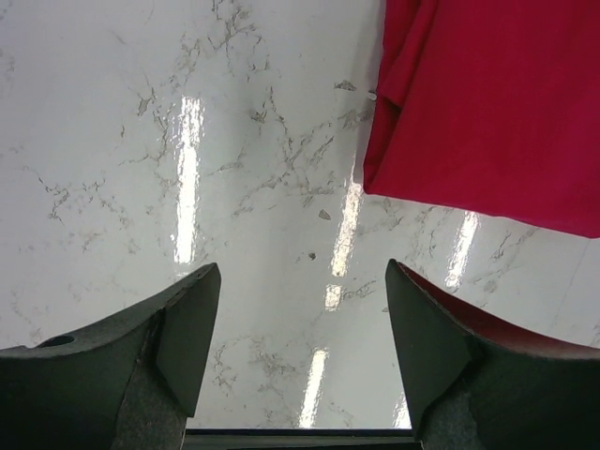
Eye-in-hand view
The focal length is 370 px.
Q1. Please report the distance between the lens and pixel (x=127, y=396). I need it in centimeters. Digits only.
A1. 7.3

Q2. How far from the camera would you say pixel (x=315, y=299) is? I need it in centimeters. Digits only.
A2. 30.0

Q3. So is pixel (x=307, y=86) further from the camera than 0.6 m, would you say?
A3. No

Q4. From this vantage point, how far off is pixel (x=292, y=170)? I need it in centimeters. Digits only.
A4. 26.0

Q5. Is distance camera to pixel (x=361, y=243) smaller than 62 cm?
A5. Yes

